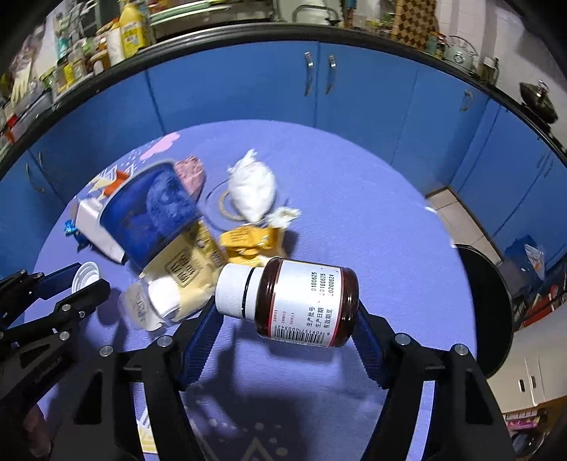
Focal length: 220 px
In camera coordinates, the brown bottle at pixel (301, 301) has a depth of 3.6 inches.
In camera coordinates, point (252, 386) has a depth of 4.9 inches.
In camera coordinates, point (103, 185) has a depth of 10.1 inches.
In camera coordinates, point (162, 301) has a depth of 5.4 inches.
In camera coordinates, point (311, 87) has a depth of 16.7 inches.
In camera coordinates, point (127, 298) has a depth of 5.0 inches.
